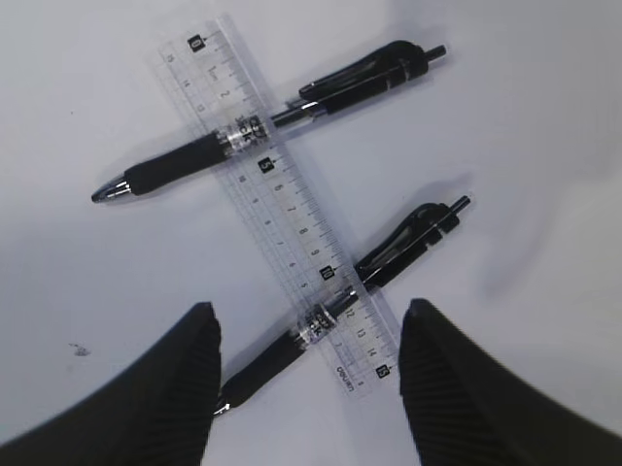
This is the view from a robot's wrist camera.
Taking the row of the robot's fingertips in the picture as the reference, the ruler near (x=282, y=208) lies above it.
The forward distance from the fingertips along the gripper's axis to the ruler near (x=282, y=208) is 3 in.
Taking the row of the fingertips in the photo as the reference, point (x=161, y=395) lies below it.
